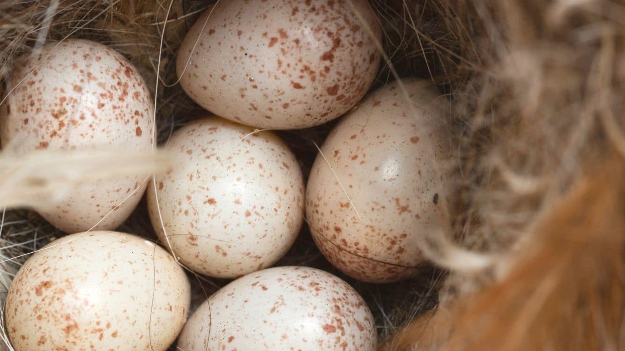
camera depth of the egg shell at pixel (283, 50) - 6 cm.
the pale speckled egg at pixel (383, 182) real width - 1 cm.
